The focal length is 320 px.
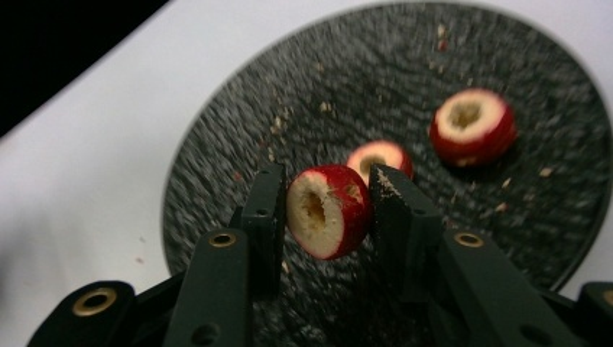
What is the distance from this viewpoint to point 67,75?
65.6cm

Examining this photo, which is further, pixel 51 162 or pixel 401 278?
pixel 51 162

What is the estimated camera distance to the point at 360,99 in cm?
18.0

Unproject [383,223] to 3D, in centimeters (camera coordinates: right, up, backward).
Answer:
(2.2, -1.4, -8.9)

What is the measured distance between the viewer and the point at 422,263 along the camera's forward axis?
0.07 meters

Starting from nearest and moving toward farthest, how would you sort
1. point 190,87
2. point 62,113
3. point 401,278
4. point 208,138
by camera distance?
point 401,278 < point 208,138 < point 190,87 < point 62,113

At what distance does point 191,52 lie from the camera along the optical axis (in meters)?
0.33

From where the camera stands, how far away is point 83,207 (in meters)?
0.26

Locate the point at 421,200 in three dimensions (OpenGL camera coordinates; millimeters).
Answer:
(28, -7, -77)

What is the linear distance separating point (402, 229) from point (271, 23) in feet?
0.90

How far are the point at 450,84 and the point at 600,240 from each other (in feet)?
0.29

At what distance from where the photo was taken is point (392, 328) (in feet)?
0.34

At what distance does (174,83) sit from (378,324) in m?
0.29

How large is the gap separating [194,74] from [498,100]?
265 mm

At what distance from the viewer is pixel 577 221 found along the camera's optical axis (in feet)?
0.33

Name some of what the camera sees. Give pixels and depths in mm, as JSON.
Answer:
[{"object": "dark plate", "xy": [239, 138], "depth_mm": 201}]

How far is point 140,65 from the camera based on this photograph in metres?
0.36

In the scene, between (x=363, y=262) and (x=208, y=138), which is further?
(x=208, y=138)
